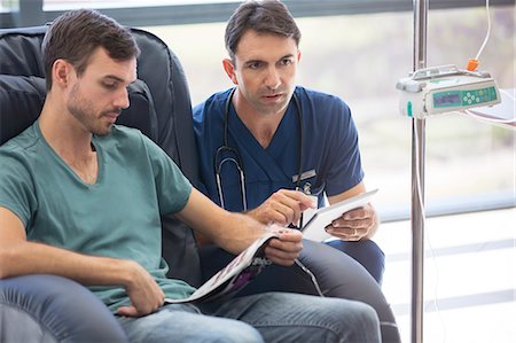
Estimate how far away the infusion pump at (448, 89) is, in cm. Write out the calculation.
Edges: (399, 102), (497, 84)
Actual span ≈ 22.0 cm
Apparent span = √((497 − 399)² + (102 − 84)²) = 100 px
Focal length ≈ 1380 px
Depth = focal length × actual span ÷ apparent span = 1380 × 22.0 ÷ 100 = 303.6 cm
